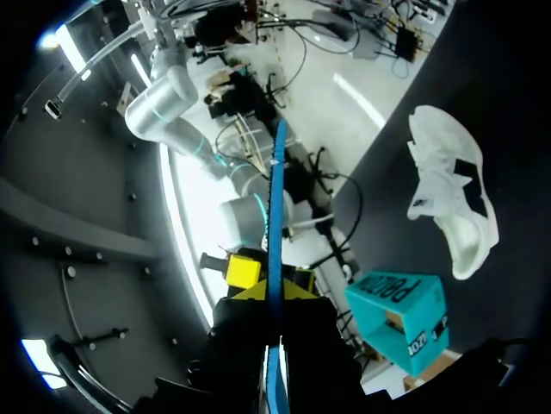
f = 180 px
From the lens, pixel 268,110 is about 3.07 metres away.
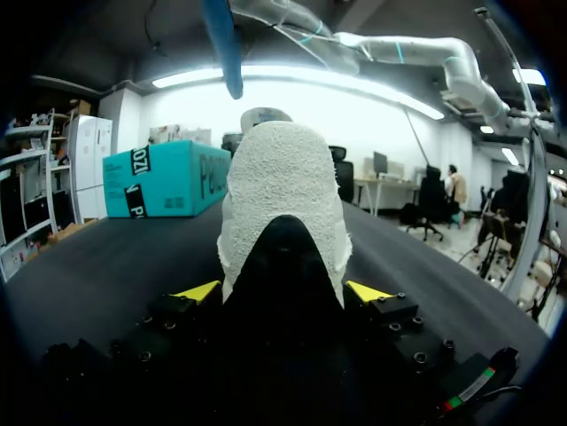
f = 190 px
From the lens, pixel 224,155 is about 0.58 metres away.
